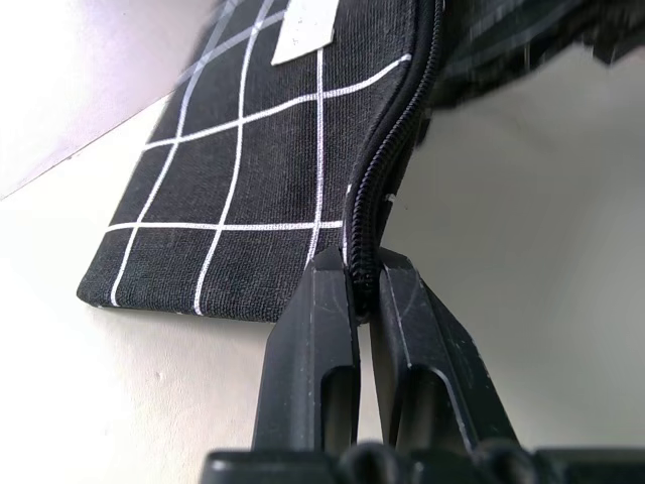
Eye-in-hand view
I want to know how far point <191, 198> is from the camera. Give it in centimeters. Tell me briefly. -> The z-distance from the camera to point <191, 198> is 14.4 cm.
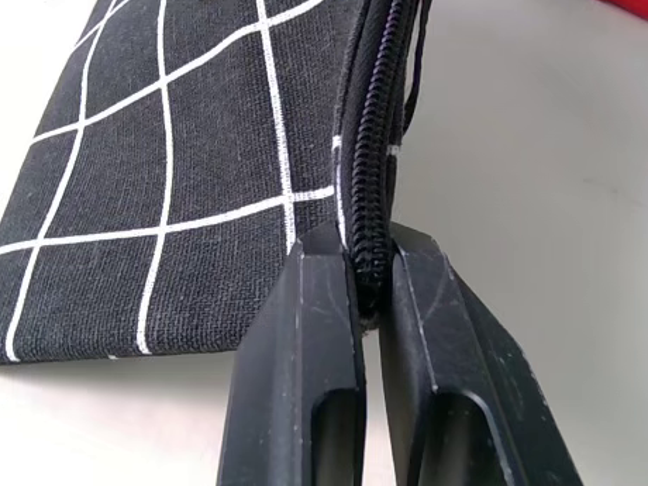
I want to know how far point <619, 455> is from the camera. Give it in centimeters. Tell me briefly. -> The z-distance from the camera to point <619, 455> is 14.4 cm.
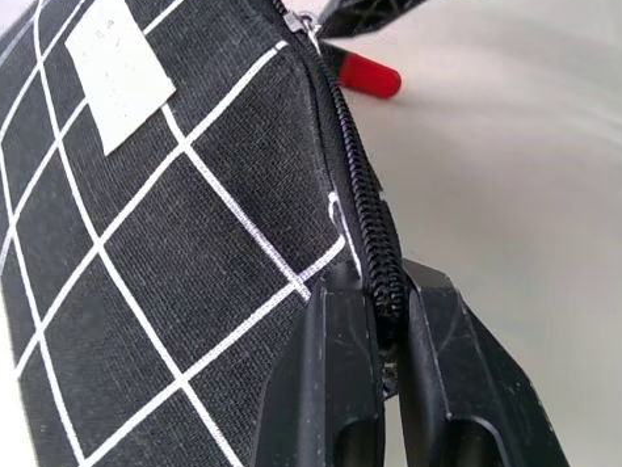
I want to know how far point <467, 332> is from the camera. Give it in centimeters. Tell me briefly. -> The z-distance from the camera to point <467, 332> is 7.0 cm.
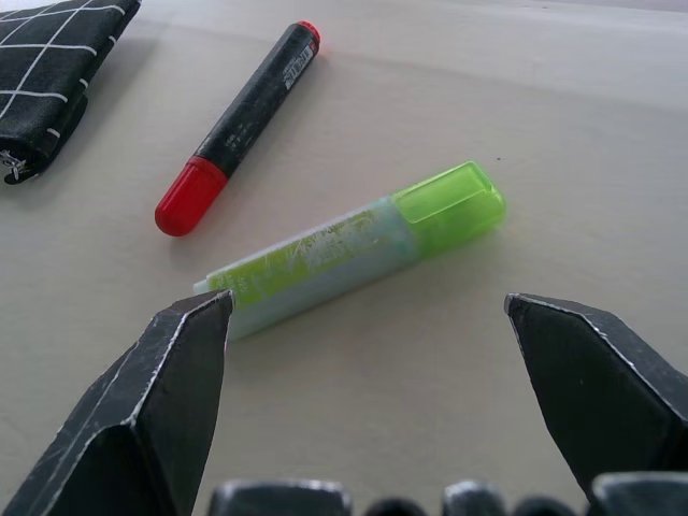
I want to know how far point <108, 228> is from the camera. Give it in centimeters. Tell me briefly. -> The z-distance from the camera to point <108, 228> is 18.6 cm.
